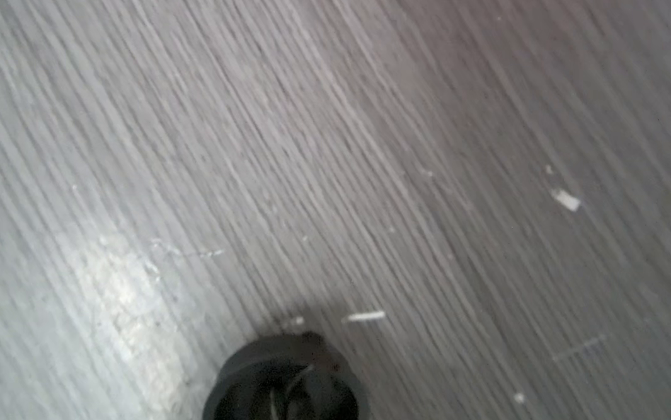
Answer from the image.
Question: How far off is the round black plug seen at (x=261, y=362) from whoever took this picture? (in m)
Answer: roughly 0.091 meters

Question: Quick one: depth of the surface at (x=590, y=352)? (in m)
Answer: roughly 0.112 meters

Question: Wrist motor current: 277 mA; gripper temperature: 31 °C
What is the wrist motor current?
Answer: The wrist motor current is 277 mA.

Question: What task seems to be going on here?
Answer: The photo doesn't make the task clear, as no action is visible.

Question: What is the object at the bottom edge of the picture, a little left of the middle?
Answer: It is a round, dark object with a raised rim and a hollow-looking inside, partly cut off by the edge.

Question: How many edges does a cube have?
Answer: A cube has 12 edges.

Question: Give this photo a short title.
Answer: Stray Scraps on Grey Woodgrain

